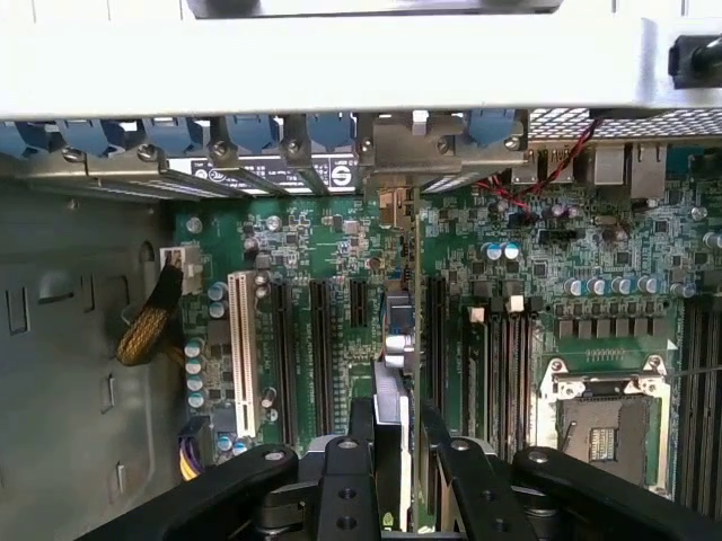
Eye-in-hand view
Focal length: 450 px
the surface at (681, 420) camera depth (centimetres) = 24.7
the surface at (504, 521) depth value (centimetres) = 7.4
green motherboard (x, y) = (531, 260)
